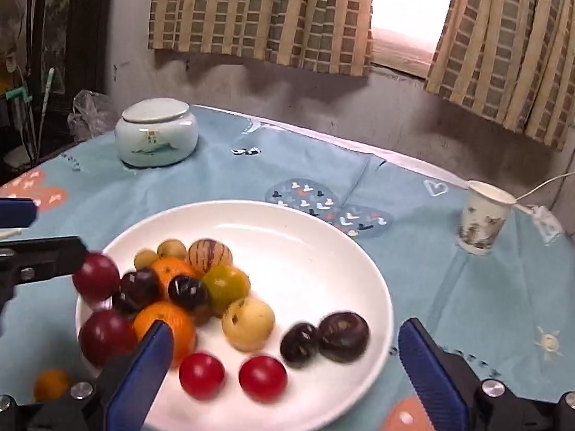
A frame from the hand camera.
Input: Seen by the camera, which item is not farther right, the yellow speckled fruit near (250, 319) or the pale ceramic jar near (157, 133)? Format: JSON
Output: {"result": "the pale ceramic jar"}
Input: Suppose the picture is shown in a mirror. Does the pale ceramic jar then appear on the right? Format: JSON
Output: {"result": "yes"}
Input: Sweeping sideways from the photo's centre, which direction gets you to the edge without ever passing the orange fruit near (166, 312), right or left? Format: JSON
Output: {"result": "right"}
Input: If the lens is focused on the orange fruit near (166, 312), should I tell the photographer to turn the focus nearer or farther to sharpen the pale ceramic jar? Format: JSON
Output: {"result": "farther"}
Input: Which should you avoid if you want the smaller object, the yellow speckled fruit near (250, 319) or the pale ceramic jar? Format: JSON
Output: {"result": "the pale ceramic jar"}
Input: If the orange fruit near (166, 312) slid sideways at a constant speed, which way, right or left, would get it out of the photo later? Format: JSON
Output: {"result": "right"}
